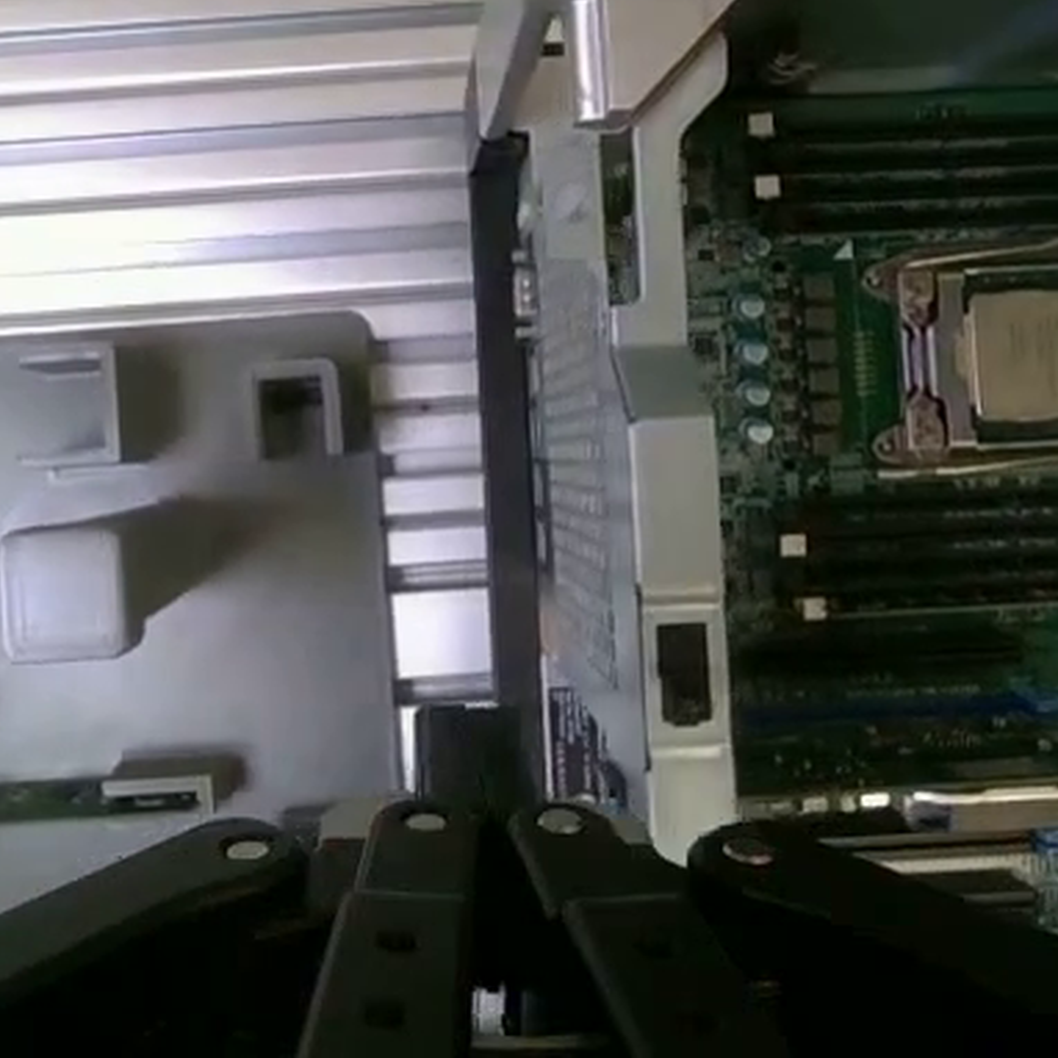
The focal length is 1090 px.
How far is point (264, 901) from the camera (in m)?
0.10
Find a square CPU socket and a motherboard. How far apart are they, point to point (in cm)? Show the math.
Square CPU socket: pixel (1026, 372), depth ≈ 35.7 cm
Motherboard: pixel (981, 311), depth ≈ 35.8 cm
Gap in the image plane ≈ 2.5 cm
Depth gap = 35.8 - 35.7 = 0.1 cm
Distance = √(gap in the image plane² + depth gap²) = √(2.5² + 0.1²) = 2.5 cm
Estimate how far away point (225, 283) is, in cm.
38.6
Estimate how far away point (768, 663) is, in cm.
35.9
